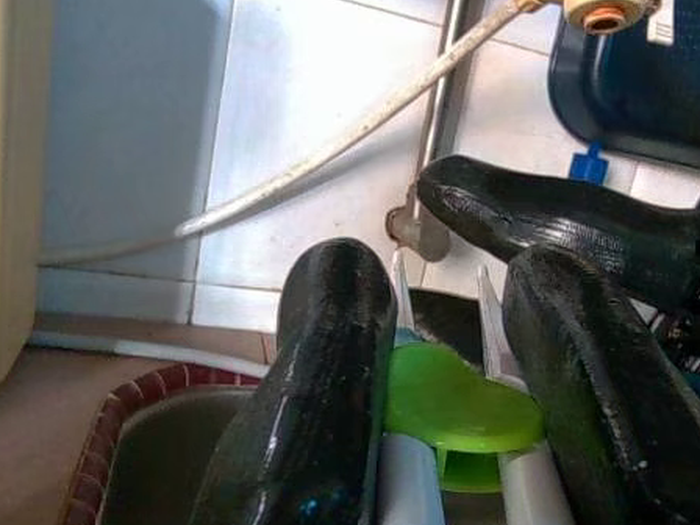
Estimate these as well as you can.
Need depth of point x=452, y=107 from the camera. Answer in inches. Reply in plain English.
The camera is separated from point x=452, y=107 by 20.6 inches.

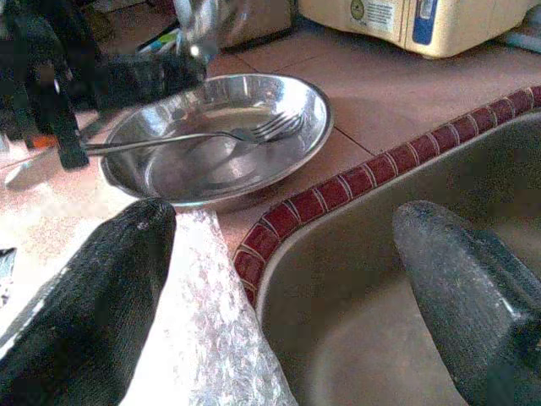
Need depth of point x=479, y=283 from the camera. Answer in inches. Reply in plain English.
The camera is separated from point x=479, y=283 by 2.5 inches.

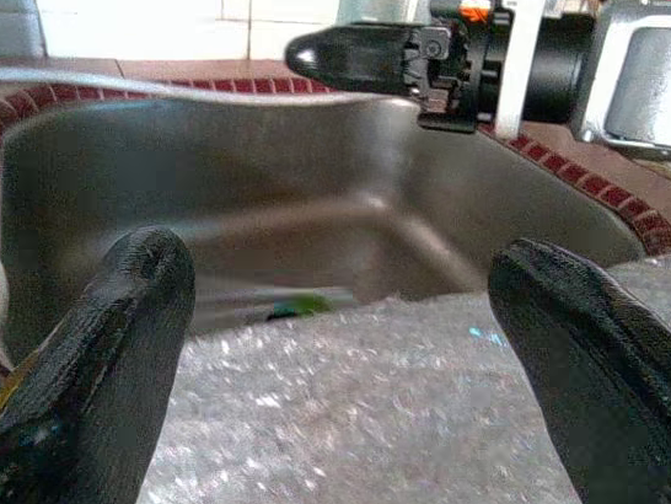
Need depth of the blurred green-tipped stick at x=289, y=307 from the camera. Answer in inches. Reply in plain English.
The camera is separated from the blurred green-tipped stick at x=289, y=307 by 18.1 inches.

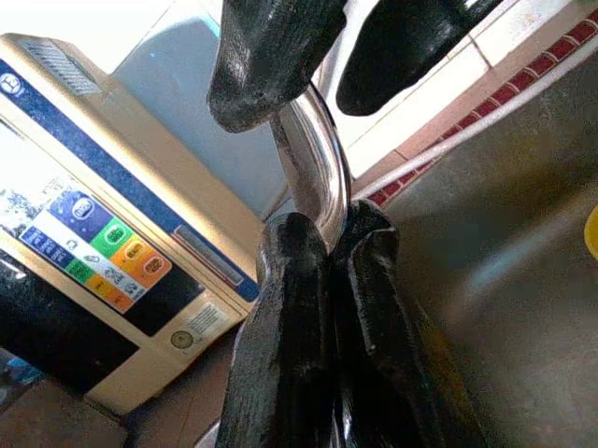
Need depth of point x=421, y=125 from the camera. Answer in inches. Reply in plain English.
The camera is separated from point x=421, y=125 by 16.7 inches.

